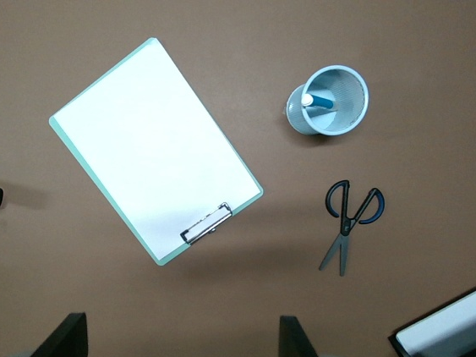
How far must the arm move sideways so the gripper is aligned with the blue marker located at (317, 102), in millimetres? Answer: 166 millimetres right
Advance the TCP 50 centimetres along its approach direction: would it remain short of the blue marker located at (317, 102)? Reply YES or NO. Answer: NO
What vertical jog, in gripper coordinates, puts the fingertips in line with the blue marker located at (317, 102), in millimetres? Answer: 166 millimetres up
